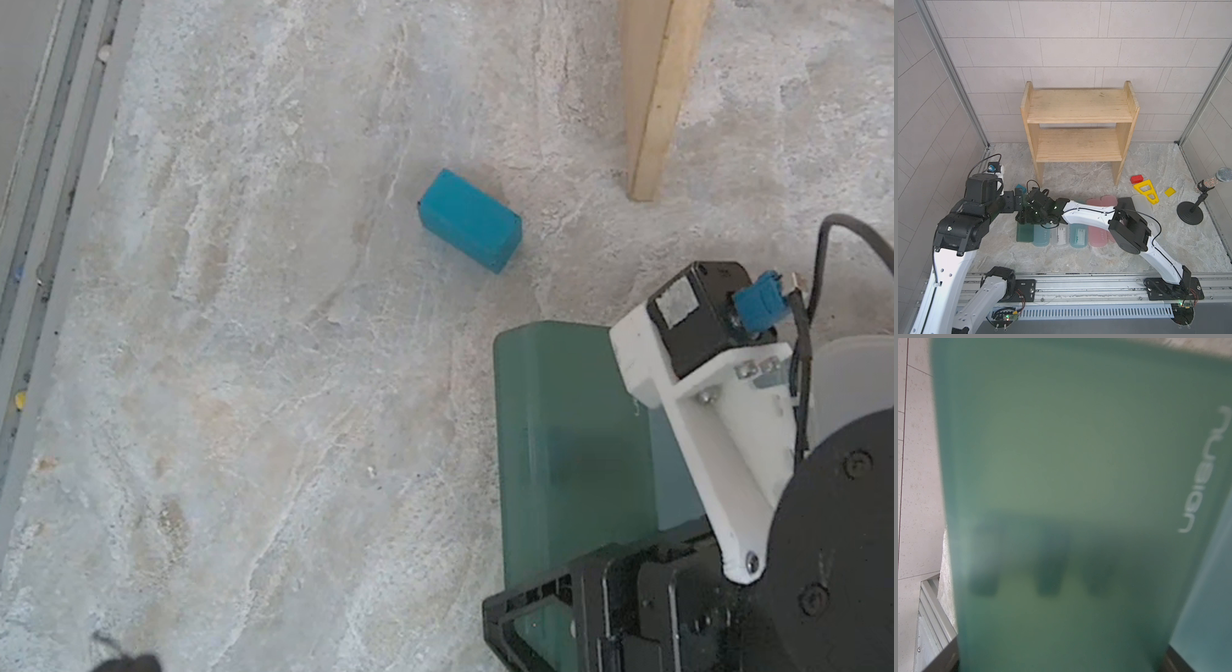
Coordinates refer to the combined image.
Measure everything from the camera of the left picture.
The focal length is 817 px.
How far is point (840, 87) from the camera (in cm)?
47.0
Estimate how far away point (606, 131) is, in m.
0.46
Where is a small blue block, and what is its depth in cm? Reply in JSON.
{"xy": [470, 219], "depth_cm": 41.7}
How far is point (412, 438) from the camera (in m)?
0.40
